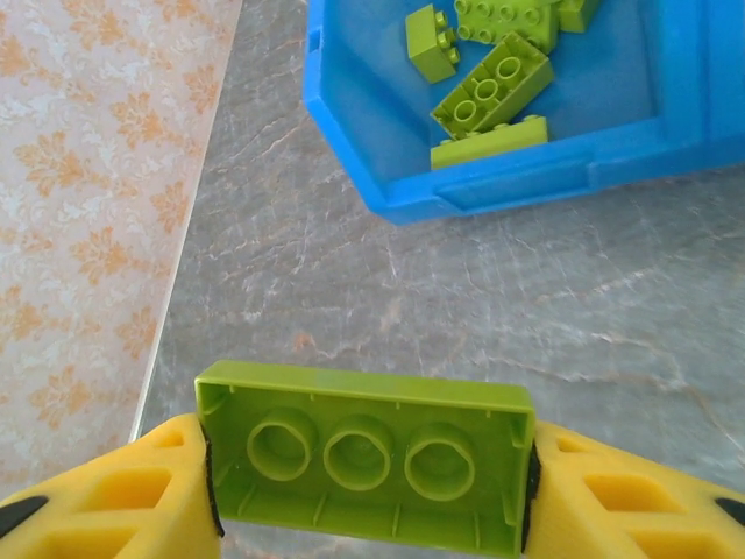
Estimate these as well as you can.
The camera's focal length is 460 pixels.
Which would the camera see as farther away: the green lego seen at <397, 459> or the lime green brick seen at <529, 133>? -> lime green brick
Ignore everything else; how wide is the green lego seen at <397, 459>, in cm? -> 3
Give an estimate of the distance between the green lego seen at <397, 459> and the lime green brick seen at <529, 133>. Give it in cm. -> 19
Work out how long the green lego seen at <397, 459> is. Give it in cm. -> 6
